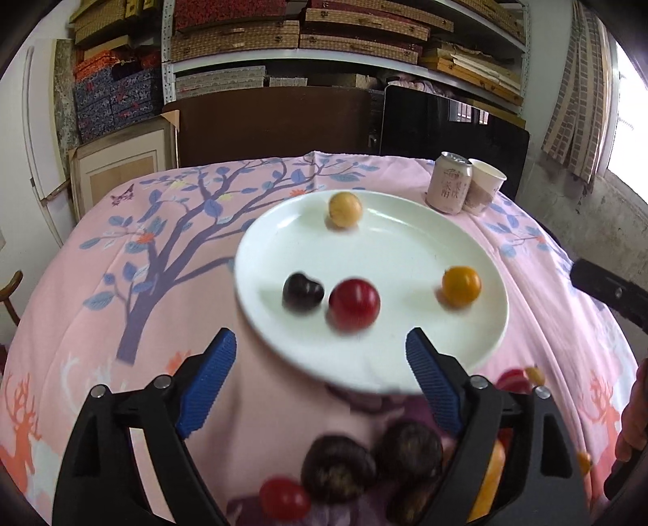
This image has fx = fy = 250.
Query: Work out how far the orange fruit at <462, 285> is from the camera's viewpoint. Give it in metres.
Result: 0.193 metres
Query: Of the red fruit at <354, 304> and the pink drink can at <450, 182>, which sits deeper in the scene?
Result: the pink drink can
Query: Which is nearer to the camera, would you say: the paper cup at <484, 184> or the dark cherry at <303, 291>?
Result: the dark cherry
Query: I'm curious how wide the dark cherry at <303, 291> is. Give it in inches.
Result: 1.3 inches
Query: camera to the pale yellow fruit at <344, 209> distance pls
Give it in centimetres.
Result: 27.1 centimetres
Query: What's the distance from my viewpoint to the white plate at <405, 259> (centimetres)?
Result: 25.9 centimetres
